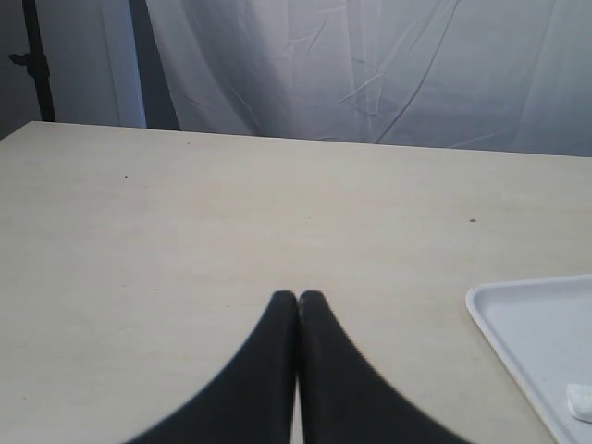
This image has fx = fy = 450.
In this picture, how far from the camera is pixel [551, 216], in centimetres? The camera is 49.2 cm from pixel [551, 216].
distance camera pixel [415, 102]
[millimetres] Close to 717 mm.
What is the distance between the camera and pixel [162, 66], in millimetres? The depth is 783 mm.
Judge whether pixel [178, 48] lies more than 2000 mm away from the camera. nope
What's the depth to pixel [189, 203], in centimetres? I'd estimate 48.1 cm.
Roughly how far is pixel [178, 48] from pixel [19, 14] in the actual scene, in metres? It's about 0.232 m.
